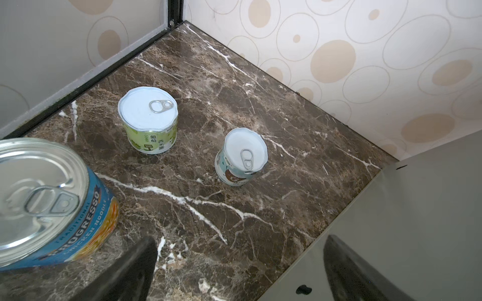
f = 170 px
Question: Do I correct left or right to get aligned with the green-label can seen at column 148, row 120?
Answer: Left.

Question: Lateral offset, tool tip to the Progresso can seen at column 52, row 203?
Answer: Left by 13.5 centimetres.

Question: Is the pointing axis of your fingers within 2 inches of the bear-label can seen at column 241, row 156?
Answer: Yes.

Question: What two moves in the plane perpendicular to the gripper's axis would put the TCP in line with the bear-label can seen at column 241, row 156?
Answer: Right by 0.7 centimetres, down by 3.5 centimetres.

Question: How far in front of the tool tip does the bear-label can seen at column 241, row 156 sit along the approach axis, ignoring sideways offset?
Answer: Roughly 16.6 centimetres.

